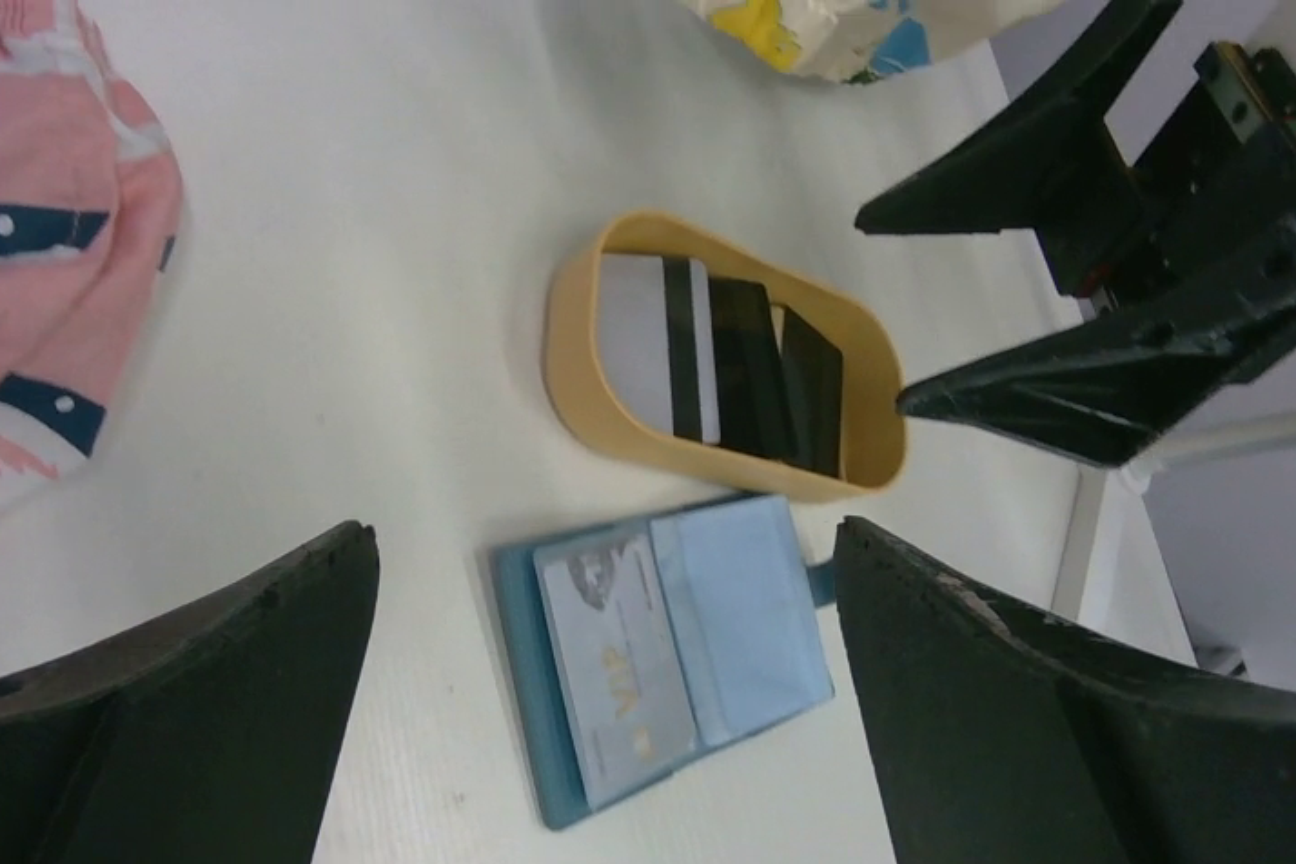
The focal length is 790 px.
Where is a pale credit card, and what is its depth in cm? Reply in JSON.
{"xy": [608, 621], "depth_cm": 30.6}
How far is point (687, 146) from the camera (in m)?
0.418
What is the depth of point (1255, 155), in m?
0.226
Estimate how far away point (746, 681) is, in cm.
33.7
